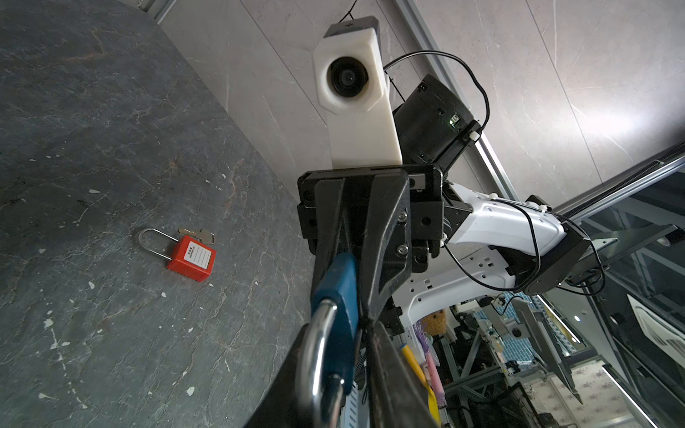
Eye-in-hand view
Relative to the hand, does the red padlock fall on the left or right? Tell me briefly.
From what I can see, left.
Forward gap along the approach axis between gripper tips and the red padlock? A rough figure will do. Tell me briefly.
The red padlock: 17 centimetres.
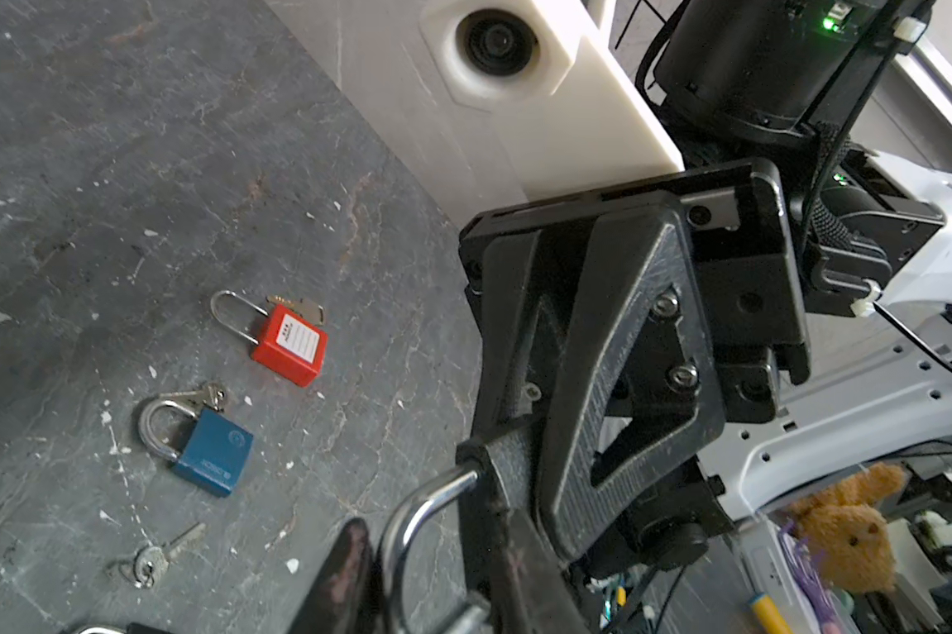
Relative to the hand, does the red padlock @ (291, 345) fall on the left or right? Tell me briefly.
From what I can see, left.
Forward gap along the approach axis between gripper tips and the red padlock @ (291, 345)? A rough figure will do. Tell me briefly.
The red padlock @ (291, 345): 26 centimetres.
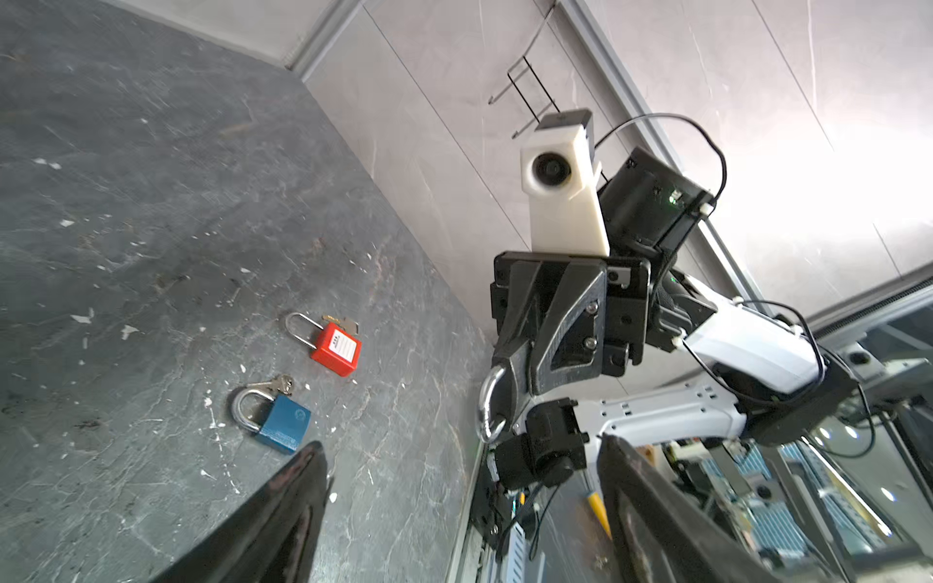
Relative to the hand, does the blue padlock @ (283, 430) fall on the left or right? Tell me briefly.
From what I can see, left.
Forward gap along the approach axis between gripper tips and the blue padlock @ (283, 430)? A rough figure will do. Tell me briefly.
The blue padlock @ (283, 430): 13 centimetres.
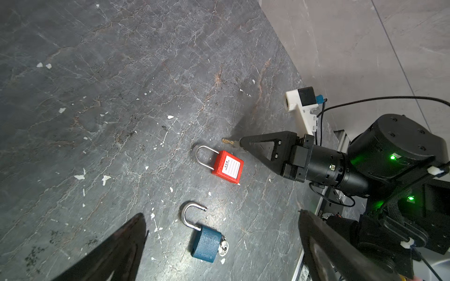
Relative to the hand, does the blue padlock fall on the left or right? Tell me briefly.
From what I can see, left.
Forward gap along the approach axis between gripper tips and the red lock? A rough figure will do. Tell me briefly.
The red lock: 15 centimetres.
